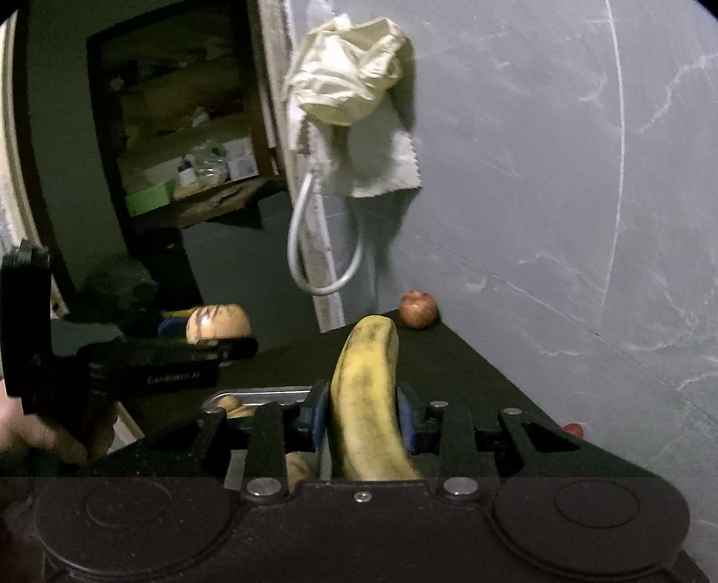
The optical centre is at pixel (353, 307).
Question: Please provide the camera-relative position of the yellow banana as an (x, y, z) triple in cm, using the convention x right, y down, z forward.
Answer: (0.2, 3.5, 11.8)

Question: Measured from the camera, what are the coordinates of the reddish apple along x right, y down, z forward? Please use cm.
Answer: (9.3, 0.3, 56.1)

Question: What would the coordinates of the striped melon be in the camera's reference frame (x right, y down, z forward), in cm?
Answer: (-11.4, 1.3, 24.8)

